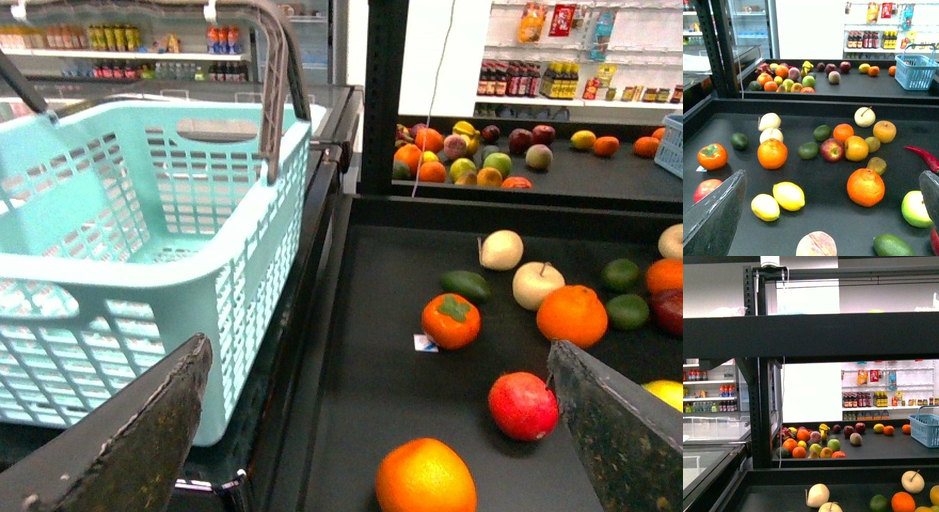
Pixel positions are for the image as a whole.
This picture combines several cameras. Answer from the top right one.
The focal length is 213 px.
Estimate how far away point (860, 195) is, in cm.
56.4
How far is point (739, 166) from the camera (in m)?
0.750
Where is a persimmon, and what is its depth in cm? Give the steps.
Location: (712, 155)
Edge pixels: (707, 145), (717, 168)
Span in pixels = sqrt((717 - 707)^2 + (168 - 145)^2) = 25 px
Real span: about 8.6 cm
Depth = focal length * real span / span in pixels = 213 * 8.6 / 25 = 73.3 cm
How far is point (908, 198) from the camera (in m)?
0.557
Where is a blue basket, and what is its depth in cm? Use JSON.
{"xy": [916, 72], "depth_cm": 132.4}
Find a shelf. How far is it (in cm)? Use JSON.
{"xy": [819, 176], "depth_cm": 70.3}
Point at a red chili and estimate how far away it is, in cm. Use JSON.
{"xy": [926, 158], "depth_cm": 73.8}
